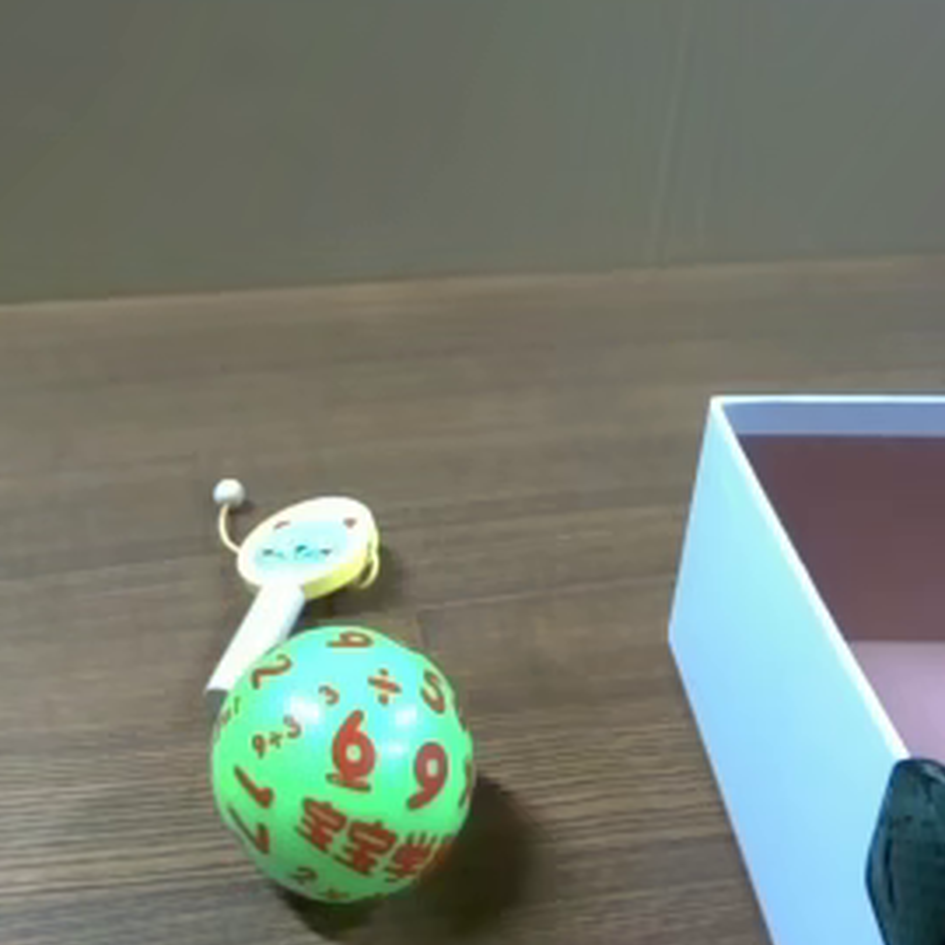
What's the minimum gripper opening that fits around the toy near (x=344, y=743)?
Somewhere near 6cm.
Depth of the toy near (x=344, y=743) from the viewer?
The camera is 26cm from the toy near (x=344, y=743).
